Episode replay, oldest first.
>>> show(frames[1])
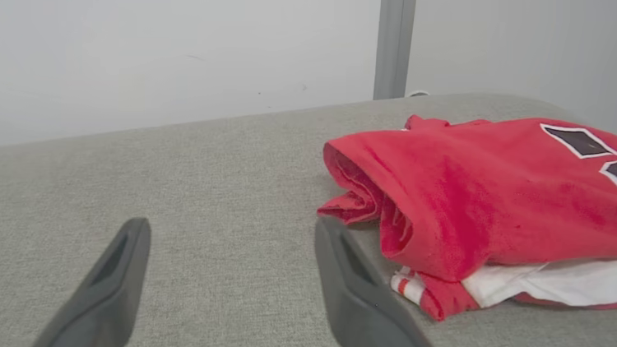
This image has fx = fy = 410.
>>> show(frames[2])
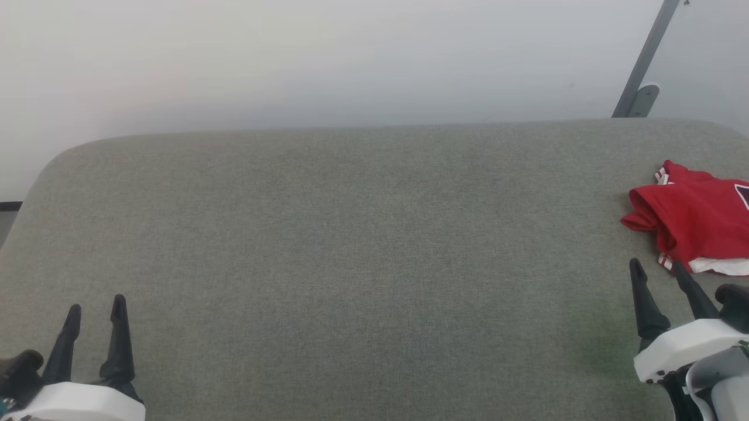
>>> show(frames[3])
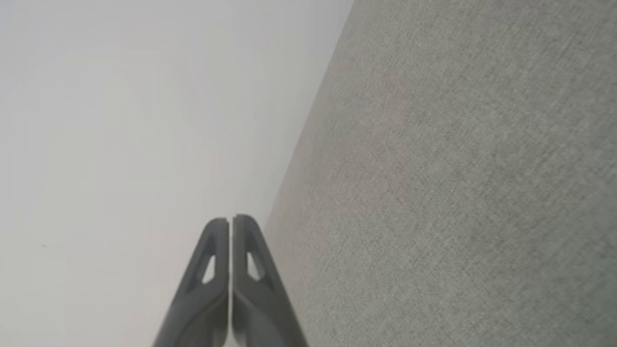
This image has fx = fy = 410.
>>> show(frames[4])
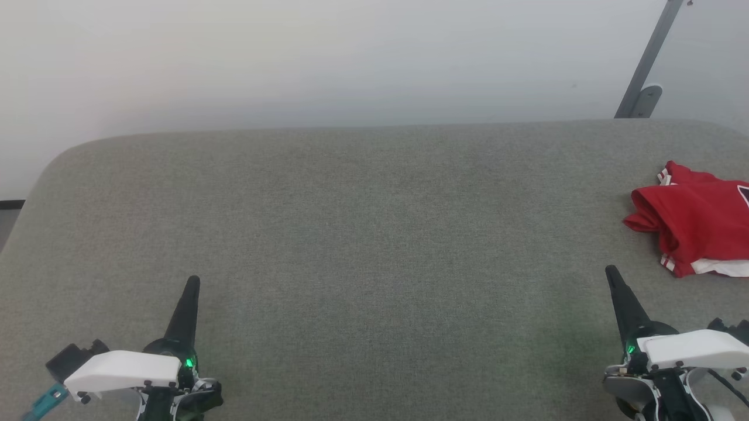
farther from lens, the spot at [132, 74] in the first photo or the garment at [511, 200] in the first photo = The spot at [132, 74] in the first photo
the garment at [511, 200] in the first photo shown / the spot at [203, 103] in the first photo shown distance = 46 centimeters
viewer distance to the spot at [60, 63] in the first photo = 51 centimeters
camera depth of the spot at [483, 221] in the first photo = 22 centimeters
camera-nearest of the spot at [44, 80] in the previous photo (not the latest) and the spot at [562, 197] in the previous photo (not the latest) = The spot at [562, 197] in the previous photo (not the latest)
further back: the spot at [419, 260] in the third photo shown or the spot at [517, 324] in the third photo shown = The spot at [419, 260] in the third photo shown
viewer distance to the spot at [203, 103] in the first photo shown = 59 centimeters
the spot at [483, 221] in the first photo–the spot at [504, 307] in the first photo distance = 5 centimeters
